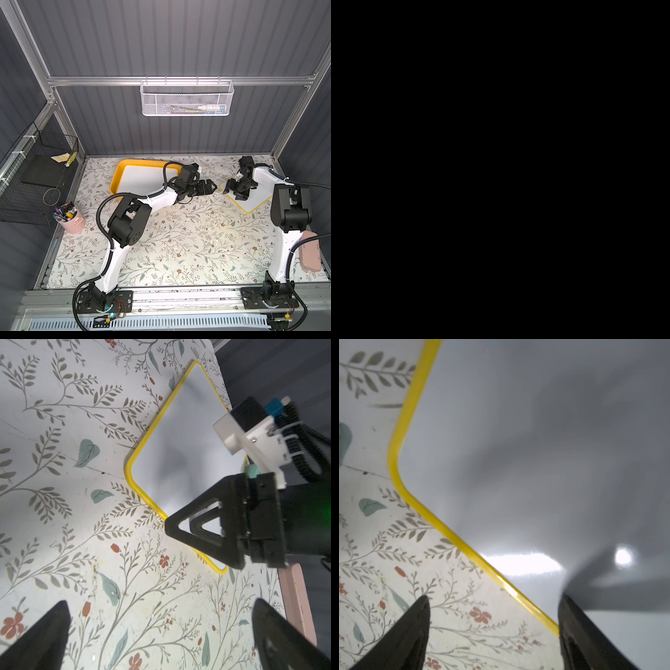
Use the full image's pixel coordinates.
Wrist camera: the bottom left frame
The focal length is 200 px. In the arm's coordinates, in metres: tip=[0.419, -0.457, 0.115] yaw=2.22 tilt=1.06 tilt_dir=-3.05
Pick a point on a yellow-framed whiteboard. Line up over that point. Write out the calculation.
Yellow-framed whiteboard: pixel (182, 442)
Spot straight below the gripper: (81, 597)
Gap right in the picture ≈ 0.119 m
Gap up in the picture ≈ 0.186 m
Picture right, in the arm's axes = (cos(yaw), sin(yaw)) = (cos(2.22), sin(2.22)) = (-0.605, 0.797)
Picture up, in the arm's axes = (-sin(yaw), cos(yaw)) = (-0.797, -0.605)
Move = gap right × picture right + gap up × picture up = 0.119 × (-0.605, 0.797) + 0.186 × (-0.797, -0.605) = (-0.220, -0.018) m
Goal = tip + move = (0.419, -0.457) + (-0.220, -0.018) = (0.199, -0.475) m
Length of the move = √((-0.220)² + (-0.018)²) = 0.221 m
Lined up to begin with (within 0.02 m)? 0.221 ≥ 0.02, so no
